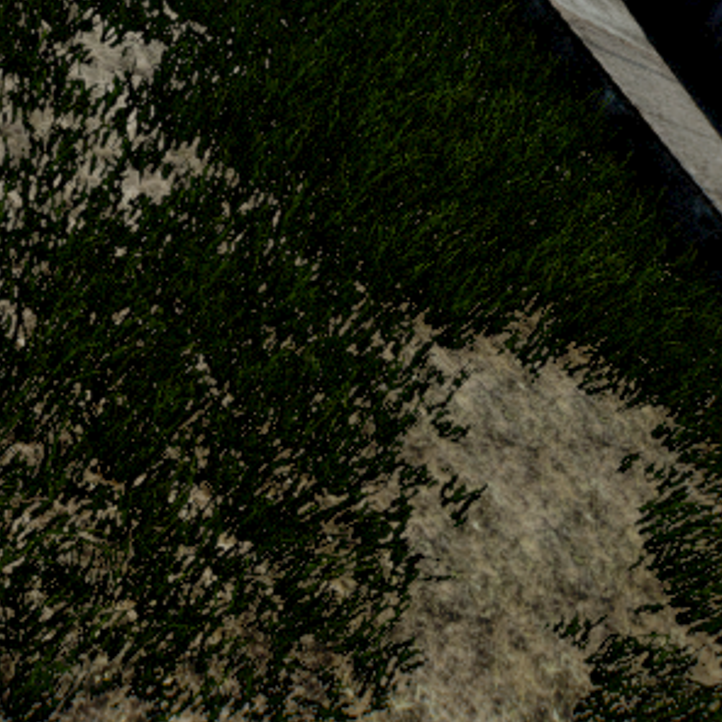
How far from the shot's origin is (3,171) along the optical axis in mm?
4037

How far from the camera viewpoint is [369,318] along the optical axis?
194 inches

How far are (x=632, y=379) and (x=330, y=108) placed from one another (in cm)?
326

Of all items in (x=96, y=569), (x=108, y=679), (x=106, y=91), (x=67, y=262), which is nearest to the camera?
(x=108, y=679)

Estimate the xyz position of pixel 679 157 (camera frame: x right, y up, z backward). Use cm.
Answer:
(361, 235, -886)

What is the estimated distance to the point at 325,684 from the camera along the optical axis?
340 centimetres

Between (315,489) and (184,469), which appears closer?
(184,469)

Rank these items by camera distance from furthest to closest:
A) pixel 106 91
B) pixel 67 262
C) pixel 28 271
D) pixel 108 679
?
pixel 106 91, pixel 67 262, pixel 28 271, pixel 108 679

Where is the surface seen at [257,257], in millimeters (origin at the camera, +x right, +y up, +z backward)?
(-586, 592, -4319)

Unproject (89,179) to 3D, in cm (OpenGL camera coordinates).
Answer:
(-161, 108, -448)

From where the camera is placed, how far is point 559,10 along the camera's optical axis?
1028cm

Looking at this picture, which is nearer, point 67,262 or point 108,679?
point 108,679

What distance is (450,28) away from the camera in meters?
8.75

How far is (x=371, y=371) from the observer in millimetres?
4590

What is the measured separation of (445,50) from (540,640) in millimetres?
6052

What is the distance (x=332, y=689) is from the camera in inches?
136

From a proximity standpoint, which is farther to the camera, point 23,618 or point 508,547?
point 508,547

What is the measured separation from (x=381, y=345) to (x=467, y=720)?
2030 mm

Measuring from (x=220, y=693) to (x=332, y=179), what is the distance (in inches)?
146

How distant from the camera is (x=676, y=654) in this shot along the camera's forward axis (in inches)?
188

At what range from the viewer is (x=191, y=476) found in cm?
333

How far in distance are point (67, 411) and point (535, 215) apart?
5080mm

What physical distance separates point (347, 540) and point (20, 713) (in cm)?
169
